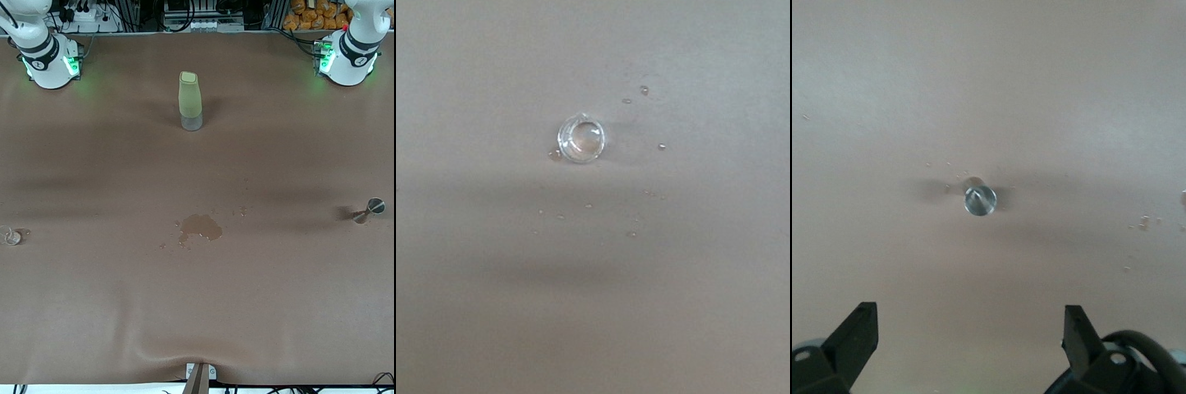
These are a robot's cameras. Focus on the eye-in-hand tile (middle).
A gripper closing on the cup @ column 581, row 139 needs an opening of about 58 millimetres.
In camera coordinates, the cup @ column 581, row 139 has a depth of 548 millimetres.
